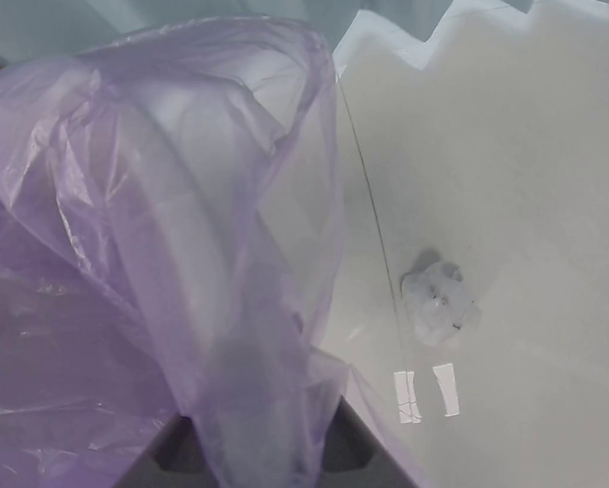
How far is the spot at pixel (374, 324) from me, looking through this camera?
43.0 centimetres.

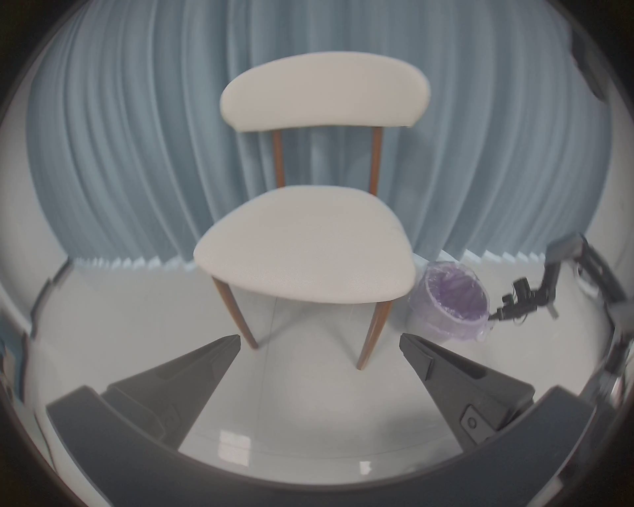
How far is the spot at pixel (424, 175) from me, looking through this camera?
50.8 centimetres.

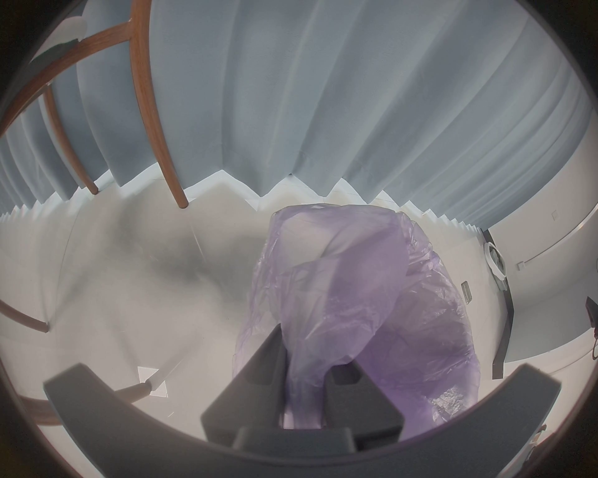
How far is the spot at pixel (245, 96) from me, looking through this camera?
22.6 centimetres.

